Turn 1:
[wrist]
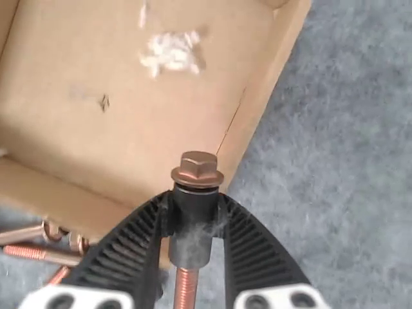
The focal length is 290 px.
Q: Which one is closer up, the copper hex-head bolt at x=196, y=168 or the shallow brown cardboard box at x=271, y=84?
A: The copper hex-head bolt is nearer.
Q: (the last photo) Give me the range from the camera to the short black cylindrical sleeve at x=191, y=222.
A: Roughly 11.2 cm.
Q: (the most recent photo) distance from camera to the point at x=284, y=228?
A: About 19.7 cm from the camera.
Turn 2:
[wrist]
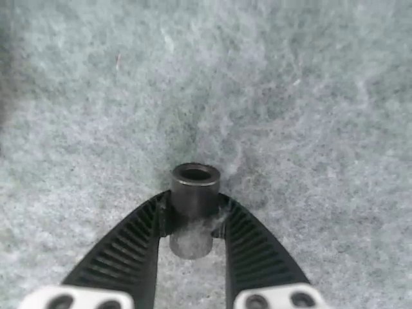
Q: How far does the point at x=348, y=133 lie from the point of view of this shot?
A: It's 11.3 cm away.
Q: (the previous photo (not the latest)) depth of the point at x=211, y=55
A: Close to 17.9 cm.
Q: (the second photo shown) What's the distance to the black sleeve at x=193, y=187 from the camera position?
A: It's roughly 10.2 cm from the lens.
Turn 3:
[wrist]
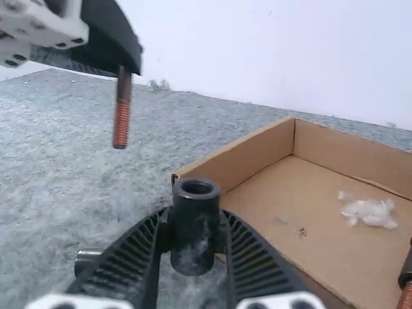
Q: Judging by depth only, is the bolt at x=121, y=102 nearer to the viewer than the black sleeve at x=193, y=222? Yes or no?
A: no
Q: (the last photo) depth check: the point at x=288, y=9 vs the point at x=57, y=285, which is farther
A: The point at x=288, y=9 is more distant.
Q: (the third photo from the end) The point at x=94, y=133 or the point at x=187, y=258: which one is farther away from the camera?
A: The point at x=94, y=133 is the more distant one.
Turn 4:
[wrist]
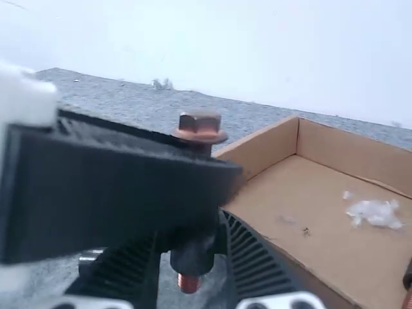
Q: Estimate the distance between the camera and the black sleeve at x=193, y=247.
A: 11.0 cm, roughly.
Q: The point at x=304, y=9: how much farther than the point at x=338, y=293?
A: The point at x=304, y=9 is 25.6 cm farther back.
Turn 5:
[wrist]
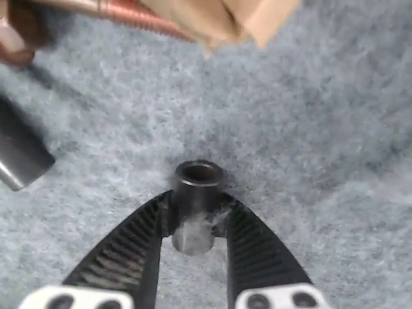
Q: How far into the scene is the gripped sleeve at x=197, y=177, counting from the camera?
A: Maybe 11.1 cm.
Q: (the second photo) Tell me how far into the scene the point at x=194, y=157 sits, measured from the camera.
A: Estimated at 11.7 cm.
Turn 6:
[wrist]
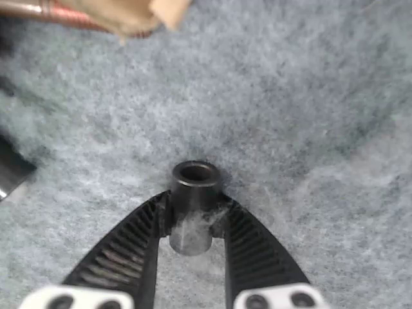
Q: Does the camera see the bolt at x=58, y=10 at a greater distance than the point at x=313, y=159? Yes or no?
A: no
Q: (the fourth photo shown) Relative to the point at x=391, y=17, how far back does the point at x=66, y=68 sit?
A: Estimated 30.3 cm.
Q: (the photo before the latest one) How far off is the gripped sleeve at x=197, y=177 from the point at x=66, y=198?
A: It's about 5.8 cm.
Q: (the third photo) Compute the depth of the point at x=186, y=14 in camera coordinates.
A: Depth: 45.0 cm.
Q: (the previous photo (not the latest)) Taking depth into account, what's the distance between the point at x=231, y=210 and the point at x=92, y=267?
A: It comes to 5.2 cm.
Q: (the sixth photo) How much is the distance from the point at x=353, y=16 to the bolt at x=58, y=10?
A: Just about 8.7 cm.
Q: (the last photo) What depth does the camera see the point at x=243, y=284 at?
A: The point at x=243, y=284 sits about 8.3 cm away.
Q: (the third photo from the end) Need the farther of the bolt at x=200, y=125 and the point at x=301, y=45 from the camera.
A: The point at x=301, y=45 sits farther back.
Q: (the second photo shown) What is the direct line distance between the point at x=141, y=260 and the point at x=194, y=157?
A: approx 4.5 cm
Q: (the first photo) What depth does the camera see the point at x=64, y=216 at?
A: Approximately 15.5 cm.
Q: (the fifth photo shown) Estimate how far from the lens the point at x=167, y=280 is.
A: Roughly 14.5 cm from the viewpoint.
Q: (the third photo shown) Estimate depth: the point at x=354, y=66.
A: Roughly 37.3 cm from the viewpoint.
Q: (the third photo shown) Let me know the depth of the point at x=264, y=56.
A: 42.1 cm, roughly.
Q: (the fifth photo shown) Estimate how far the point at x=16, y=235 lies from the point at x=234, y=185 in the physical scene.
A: It comes to 10.5 cm.
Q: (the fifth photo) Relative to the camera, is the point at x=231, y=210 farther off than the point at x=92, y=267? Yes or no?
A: yes
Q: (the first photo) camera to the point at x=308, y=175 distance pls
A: Estimated at 19.1 cm.
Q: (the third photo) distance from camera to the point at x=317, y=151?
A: 27.1 cm.
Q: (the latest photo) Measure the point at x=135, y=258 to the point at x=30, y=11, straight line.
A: Roughly 7.8 cm.
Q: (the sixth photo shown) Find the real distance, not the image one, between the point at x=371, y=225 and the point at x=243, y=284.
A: Estimated: 7.1 cm.
